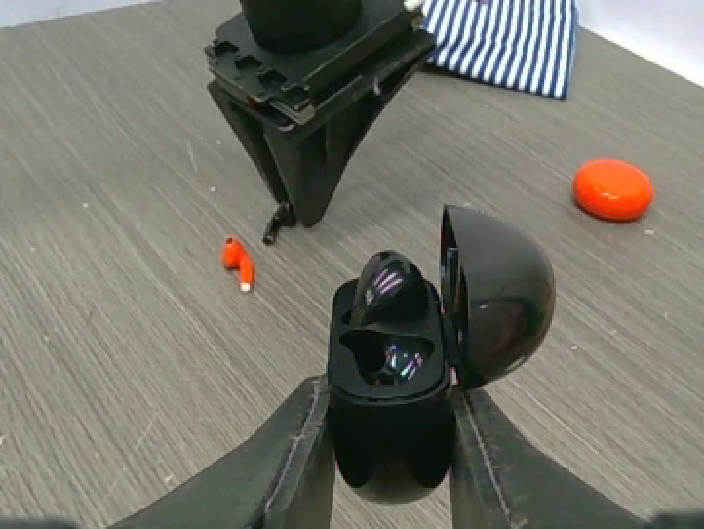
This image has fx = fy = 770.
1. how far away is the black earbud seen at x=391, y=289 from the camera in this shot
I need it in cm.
13.7 centimeters.
